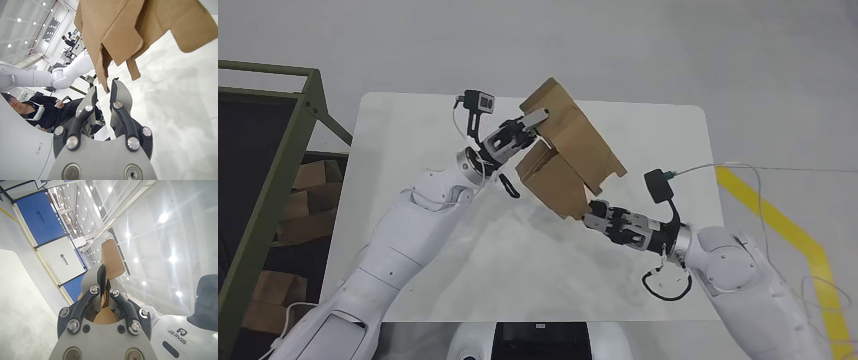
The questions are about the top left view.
Q: I want to know how far the surface at (111,159) is from the camera. Measure in cm. Roughly is fine.
A: 5 centimeters
Q: The surface at (84,150) to the surface at (111,159), how far, in cm? Roughly is fine.
A: 2 centimeters
Q: What's the distance from my viewpoint to the surface at (84,150), in cm? Roughly is fine.
A: 5 centimeters
Q: Determine the distance from the surface at (47,3) to the surface at (27,42). Measure in cm. Roughly is fine.
A: 272 centimeters
Q: Who is nearer to the camera, the surface at (27,42) or the surface at (31,72)?
A: The surface at (31,72)
